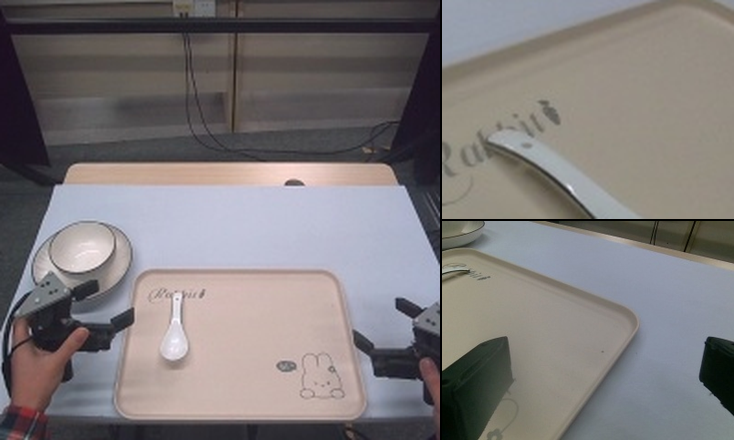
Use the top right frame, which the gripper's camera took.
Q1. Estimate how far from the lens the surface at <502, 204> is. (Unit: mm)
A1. 200 mm

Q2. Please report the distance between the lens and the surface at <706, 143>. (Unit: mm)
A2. 292 mm

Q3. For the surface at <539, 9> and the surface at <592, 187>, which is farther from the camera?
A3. The surface at <539, 9>

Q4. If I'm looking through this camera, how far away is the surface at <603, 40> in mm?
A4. 345 mm

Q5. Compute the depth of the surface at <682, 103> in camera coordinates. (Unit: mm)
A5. 317 mm

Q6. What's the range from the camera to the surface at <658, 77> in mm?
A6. 332 mm

